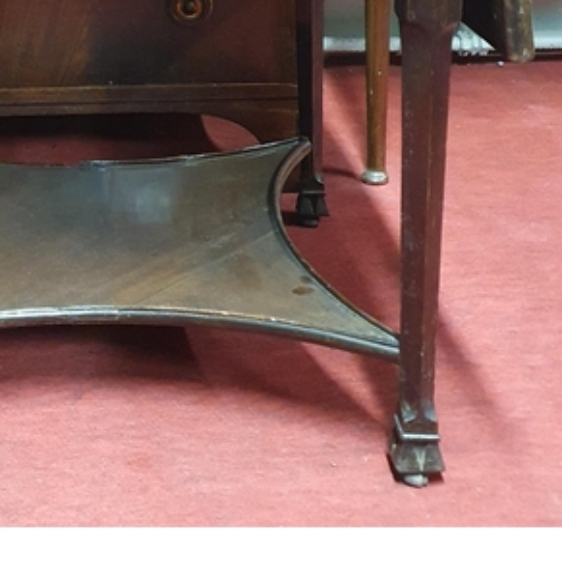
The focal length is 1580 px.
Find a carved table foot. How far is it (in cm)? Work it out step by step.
Location: (414, 456)
Endpoints: (394, 420), (427, 483)
Size in pixels = sqrt((427 - 394)^2 + (483 - 420)^2) = 71 px
Real size ≈ 6.0 cm
Distance from the camera = focal length * real size / size in pixels = 1580 * 6.0 / 71 = 133.5 cm
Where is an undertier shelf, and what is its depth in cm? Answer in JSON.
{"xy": [101, 250], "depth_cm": 154.7}
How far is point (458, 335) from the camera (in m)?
1.535
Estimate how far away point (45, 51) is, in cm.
193.4
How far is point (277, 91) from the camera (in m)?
1.899
